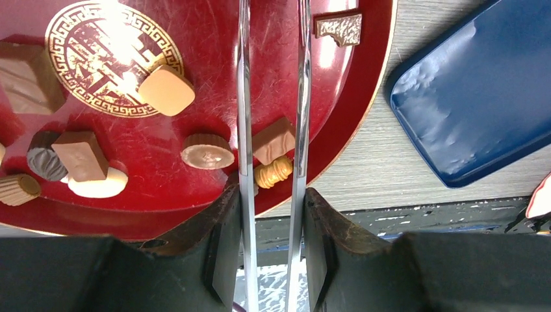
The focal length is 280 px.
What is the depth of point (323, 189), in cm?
27.9
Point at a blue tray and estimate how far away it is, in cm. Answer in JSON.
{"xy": [467, 92], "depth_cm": 21.7}
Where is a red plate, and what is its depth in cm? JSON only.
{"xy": [112, 39], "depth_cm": 14.9}
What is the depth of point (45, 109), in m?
0.154
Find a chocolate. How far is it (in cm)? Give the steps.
Position in the image: (77, 149)
Endpoints: (69, 132), (92, 180)
Size in the image = sqrt((92 - 69)**2 + (180 - 132)**2) = 53 px
Actual size ~ 3.6 cm
Depth = focal length * actual size / size in the image = 280 * 3.6 / 53 = 19.0 cm
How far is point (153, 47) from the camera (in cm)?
15.6
